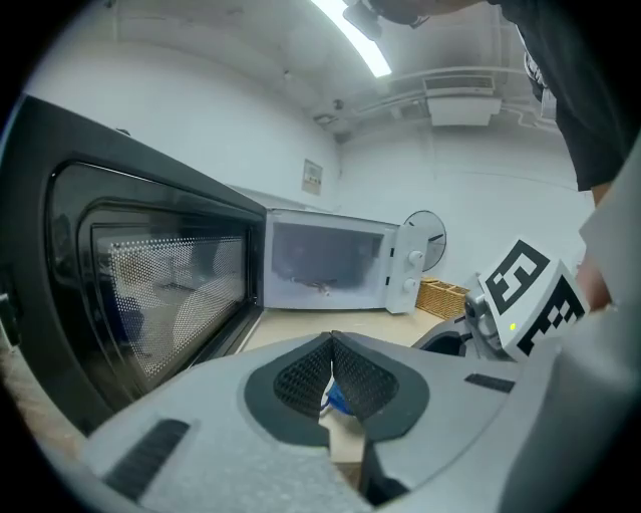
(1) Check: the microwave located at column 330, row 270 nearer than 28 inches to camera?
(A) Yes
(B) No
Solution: (A)
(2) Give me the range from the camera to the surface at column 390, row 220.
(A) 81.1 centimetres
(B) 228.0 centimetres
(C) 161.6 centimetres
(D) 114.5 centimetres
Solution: (B)
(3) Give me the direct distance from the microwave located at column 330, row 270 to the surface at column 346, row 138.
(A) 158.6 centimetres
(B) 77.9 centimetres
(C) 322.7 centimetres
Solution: (C)
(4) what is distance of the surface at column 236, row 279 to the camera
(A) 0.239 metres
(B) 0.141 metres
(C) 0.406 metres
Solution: (A)
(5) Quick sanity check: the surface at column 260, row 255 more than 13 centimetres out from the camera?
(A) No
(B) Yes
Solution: (B)
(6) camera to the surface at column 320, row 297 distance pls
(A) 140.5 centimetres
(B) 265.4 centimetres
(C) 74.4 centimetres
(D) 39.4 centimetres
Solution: (D)
